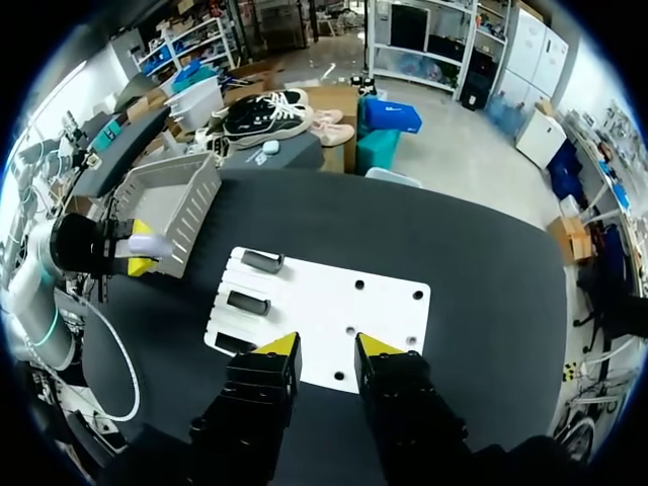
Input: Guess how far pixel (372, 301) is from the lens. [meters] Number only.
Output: 0.269
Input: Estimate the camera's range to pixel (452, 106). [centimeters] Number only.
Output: 180.8
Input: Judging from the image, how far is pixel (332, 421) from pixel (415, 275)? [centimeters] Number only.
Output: 23.3
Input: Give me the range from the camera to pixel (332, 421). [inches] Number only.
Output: 8.5
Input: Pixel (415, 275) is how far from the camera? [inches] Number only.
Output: 11.3
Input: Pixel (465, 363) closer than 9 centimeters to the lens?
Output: no
